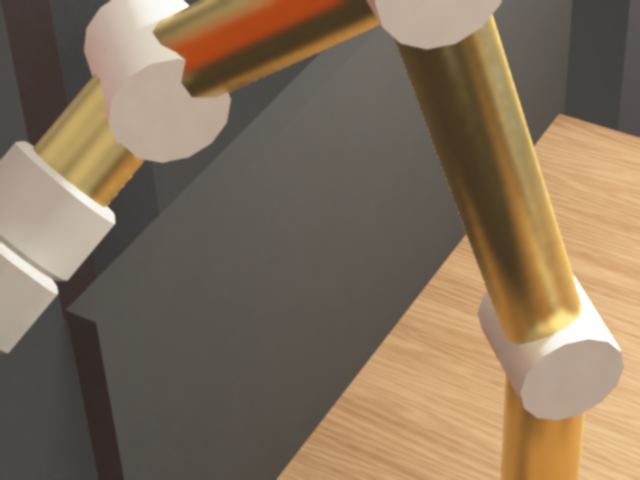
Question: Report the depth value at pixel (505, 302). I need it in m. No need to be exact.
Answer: Around 0.91 metres.

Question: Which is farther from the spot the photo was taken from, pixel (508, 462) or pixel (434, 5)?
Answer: Pixel (508, 462).

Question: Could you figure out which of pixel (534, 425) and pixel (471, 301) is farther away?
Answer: Pixel (471, 301).

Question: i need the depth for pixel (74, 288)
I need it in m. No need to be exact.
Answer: Around 2.49 metres.

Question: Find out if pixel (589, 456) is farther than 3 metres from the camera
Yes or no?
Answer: No.

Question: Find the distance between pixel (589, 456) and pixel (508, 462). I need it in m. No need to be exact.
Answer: Around 0.16 metres.

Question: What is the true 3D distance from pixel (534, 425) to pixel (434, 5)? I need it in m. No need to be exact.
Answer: Around 0.32 metres.

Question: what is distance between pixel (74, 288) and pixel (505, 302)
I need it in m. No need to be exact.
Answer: Around 1.66 metres.

